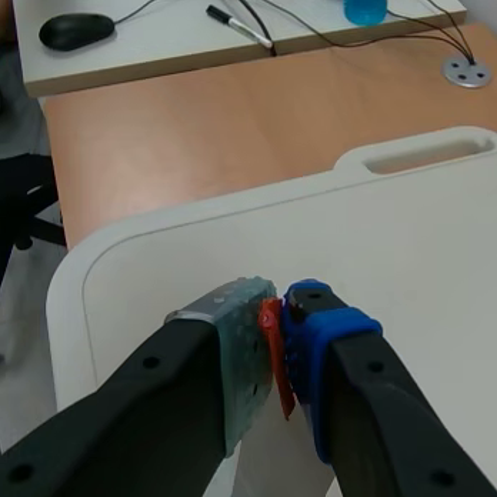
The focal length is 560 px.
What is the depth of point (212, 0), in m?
0.86
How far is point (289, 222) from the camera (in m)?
0.36
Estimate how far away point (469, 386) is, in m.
0.31
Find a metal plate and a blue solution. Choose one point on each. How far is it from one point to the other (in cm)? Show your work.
Metal plate: pixel (466, 76), depth ≈ 81.1 cm
Blue solution: pixel (364, 2), depth ≈ 84.2 cm
Gap across the image ≈ 19.2 cm
Depth gap = 84.2 − 81.1 = 3.1 cm
Distance = √(gap across the image² + depth gap²) = √(19.2² + 3.1²) = 19.4 cm
